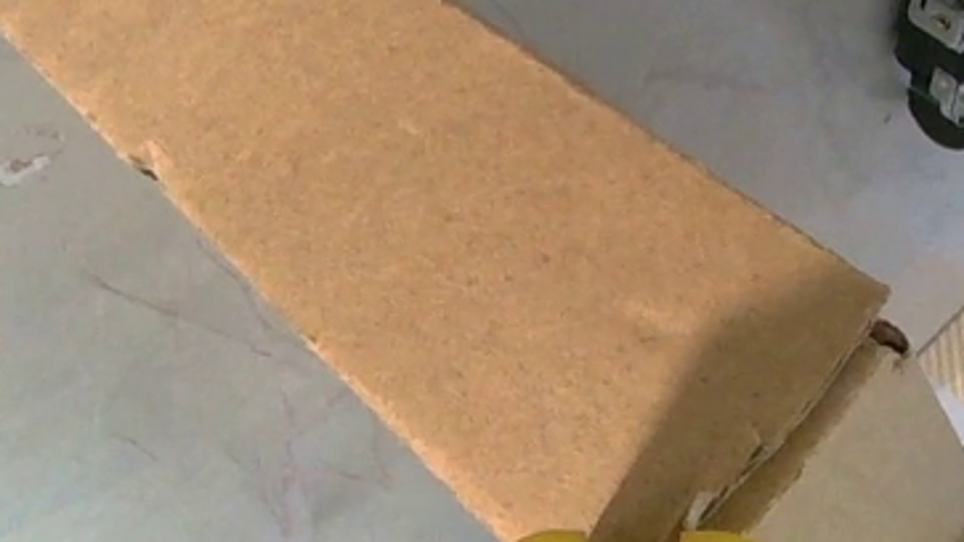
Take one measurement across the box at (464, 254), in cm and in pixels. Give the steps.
Actual size ≈ 4.1 cm
Edges: (340, 375), (613, 111)
Apparent size = √((613 − 340)² + (375 − 111)²) = 380 px
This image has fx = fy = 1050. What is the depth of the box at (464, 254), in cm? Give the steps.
Distance = focal length × actual size ÷ apparent size = 1050 × 4.1 ÷ 380 = 11.3 cm
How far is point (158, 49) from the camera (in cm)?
13.7
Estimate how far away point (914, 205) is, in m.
0.543
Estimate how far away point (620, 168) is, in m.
0.111
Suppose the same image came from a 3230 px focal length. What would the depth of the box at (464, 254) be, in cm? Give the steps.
Distance = focal length × actual size ÷ apparent size = 3230 × 4.1 ÷ 380 = 34.8 cm
